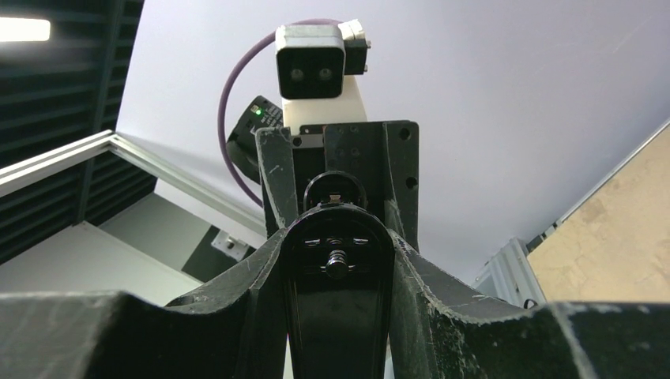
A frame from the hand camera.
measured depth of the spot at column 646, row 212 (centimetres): 49.9
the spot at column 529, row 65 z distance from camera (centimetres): 59.4
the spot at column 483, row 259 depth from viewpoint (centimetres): 79.1
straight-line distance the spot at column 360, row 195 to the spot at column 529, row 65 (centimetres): 58.3
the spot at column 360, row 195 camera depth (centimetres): 16.3
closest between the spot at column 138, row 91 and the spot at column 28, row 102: spot at column 138, row 91
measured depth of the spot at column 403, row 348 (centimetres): 10.8
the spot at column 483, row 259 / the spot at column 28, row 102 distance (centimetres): 260.2
